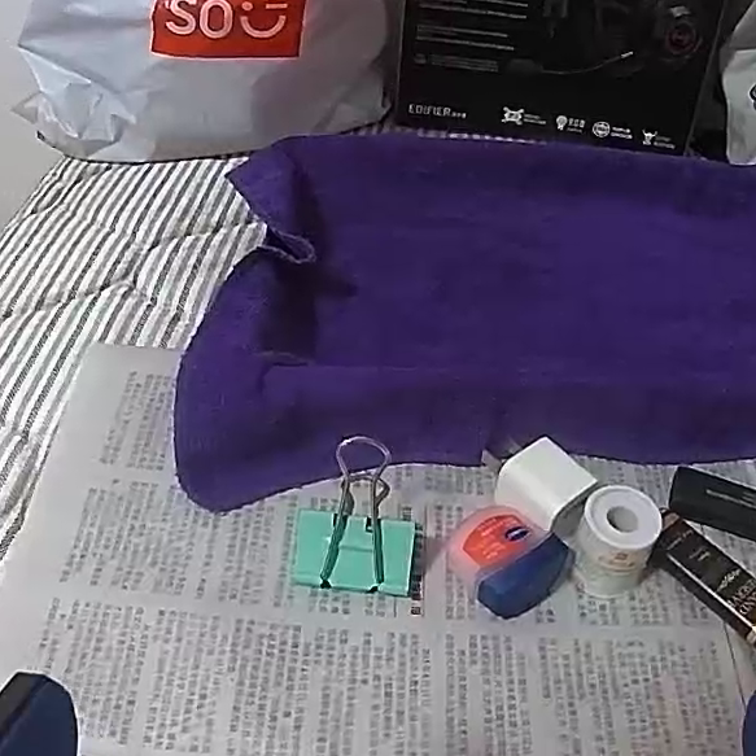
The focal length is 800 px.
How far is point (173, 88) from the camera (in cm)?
42.6
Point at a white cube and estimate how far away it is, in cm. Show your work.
Pixel: (545, 480)
Edges: (507, 460), (577, 506)
Size in the image = √((577 − 507)² + (506 − 460)²) = 84 px
Real size ≈ 3.1 cm
Distance from the camera = focal length × real size ÷ size in the image = 800 × 3.1 ÷ 84 = 29.5 cm
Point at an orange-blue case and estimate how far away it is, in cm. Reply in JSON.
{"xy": [512, 564], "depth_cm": 26.9}
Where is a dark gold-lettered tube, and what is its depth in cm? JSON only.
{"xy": [733, 606], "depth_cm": 27.1}
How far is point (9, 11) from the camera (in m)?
0.542
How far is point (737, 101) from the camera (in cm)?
48.7
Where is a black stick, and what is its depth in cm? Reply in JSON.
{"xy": [755, 511], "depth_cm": 30.1}
